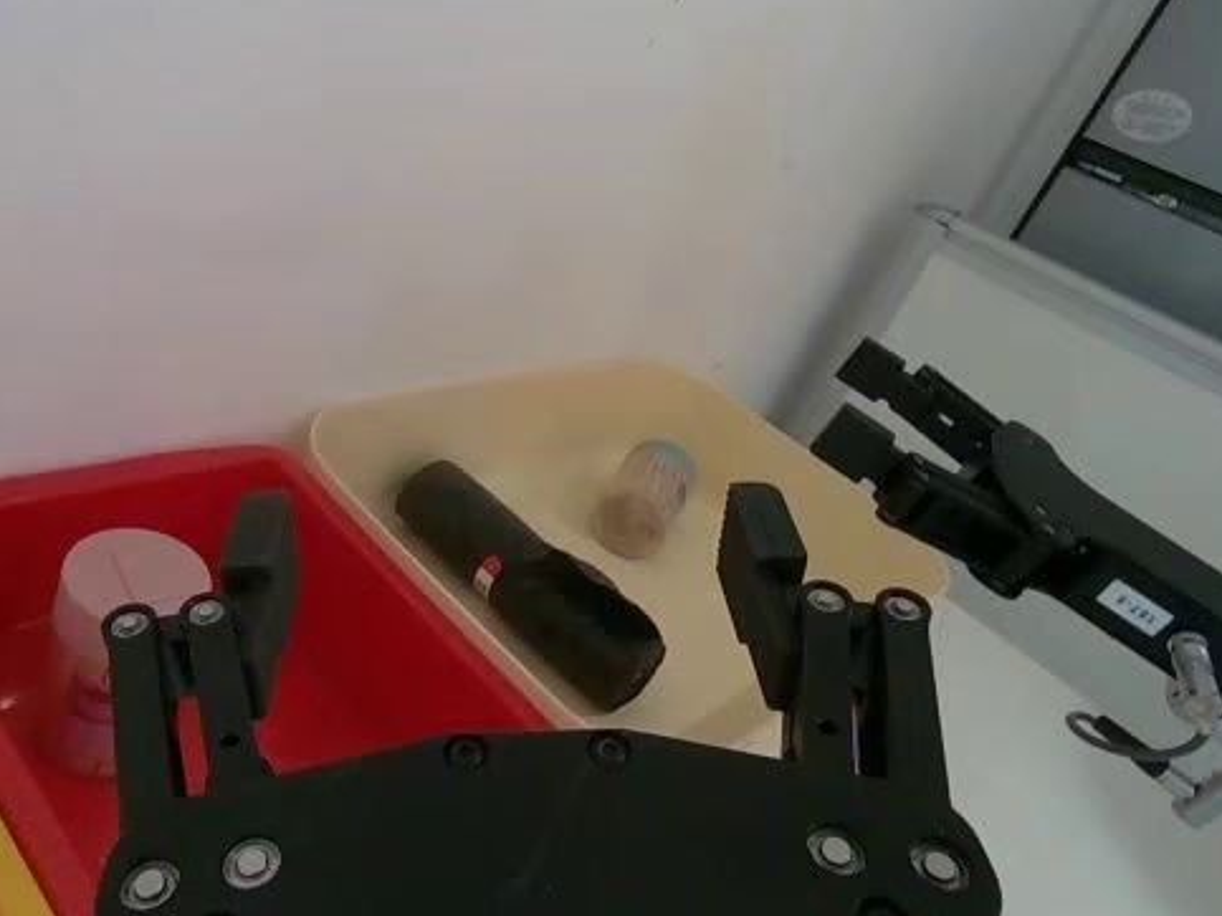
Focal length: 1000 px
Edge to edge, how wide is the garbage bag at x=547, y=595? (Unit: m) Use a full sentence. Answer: A gripper closing on the garbage bag at x=547, y=595 needs an opening of about 0.047 metres.
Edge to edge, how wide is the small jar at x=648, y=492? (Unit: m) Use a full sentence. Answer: A gripper closing on the small jar at x=648, y=492 needs an opening of about 0.049 metres.
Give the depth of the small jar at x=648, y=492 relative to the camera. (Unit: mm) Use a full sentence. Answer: The small jar at x=648, y=492 has a depth from the camera of 653 millimetres.
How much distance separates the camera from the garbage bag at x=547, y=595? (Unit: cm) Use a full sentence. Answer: From where the picture was taken, the garbage bag at x=547, y=595 is about 53.8 centimetres away.
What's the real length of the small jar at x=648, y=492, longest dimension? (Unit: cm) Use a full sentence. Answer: Measured along its longest side, the small jar at x=648, y=492 is about 9.0 centimetres.
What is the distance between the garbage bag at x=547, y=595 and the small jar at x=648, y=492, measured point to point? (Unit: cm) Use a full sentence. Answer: As the crow flies, the garbage bag at x=547, y=595 to the small jar at x=648, y=492 is 14.6 centimetres.
